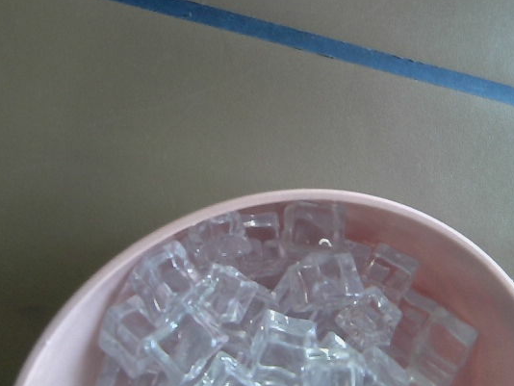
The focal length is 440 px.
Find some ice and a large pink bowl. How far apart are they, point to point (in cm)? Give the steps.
Ice: at (390, 268), depth ≈ 20.7 cm
Large pink bowl: at (512, 354), depth ≈ 17.9 cm
Gap across the image ≈ 5.0 cm
Depth gap = 20.7 - 17.9 = 2.8 cm
Straight-line distance = √(gap across the image² + depth gap²) = √(5.0² + 2.8²) = 5.7 cm
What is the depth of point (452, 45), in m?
0.253
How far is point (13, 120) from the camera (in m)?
0.227
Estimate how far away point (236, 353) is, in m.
0.190
